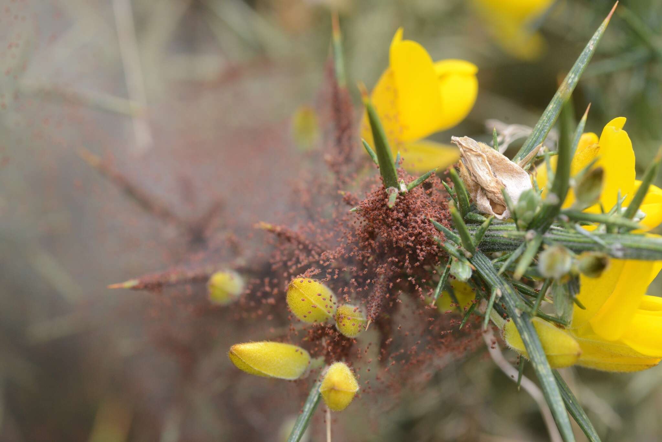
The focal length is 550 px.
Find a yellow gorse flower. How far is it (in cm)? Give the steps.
Pixel: (421, 103)
Edge pixels: (417, 171), (423, 48)
Span in pixels = sqrt((423 - 417)^2 + (171 - 48)^2) = 123 px
Real span ≈ 1.9 cm
Distance from the camera = focal length * real span / span in pixels = 550 * 1.9 / 123 = 8.5 cm
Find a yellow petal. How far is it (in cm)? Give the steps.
Pixel: (415, 89)
Edge pixels: (400, 28), (424, 136)
Span in pixels = sqrt((424 - 400)^2 + (136 - 28)^2) = 111 px
Real span ≈ 1.6 cm
Distance from the camera = focal length * real span / span in pixels = 550 * 1.6 / 111 = 7.9 cm
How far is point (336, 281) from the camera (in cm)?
7.3
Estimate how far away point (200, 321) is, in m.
0.102
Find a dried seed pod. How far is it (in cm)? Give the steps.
Pixel: (490, 176)
Edge pixels: (457, 136), (515, 203)
Span in pixels = sqrt((515 - 457)^2 + (203 - 136)^2) = 89 px
Real span ≈ 1.1 cm
Distance from the camera = focal length * real span / span in pixels = 550 * 1.1 / 89 = 6.8 cm
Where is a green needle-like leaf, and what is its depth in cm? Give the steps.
Pixel: (562, 93)
Edge pixels: (517, 161), (617, 2)
Span in pixels = sqrt((617 - 517)^2 + (161 - 2)^2) = 188 px
Real span ≈ 2.4 cm
Distance from the camera = focal length * real span / span in pixels = 550 * 2.4 / 188 = 7.0 cm
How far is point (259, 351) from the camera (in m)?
0.066
